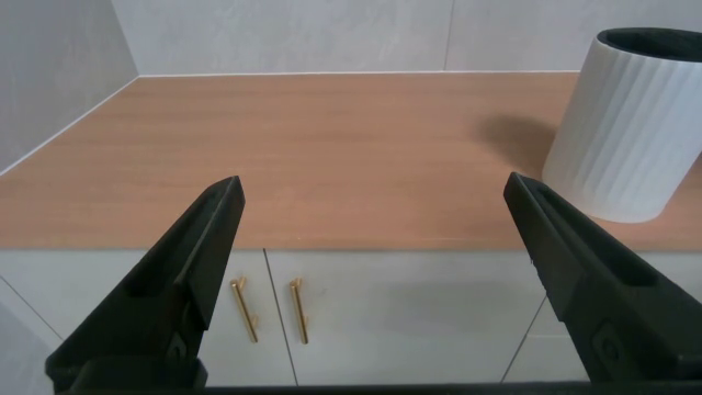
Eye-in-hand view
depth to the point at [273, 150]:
593 millimeters
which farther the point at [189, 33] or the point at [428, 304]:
the point at [189, 33]
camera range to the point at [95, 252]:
467 millimeters
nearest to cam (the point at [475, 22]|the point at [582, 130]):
the point at [582, 130]
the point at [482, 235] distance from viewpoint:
423 millimeters
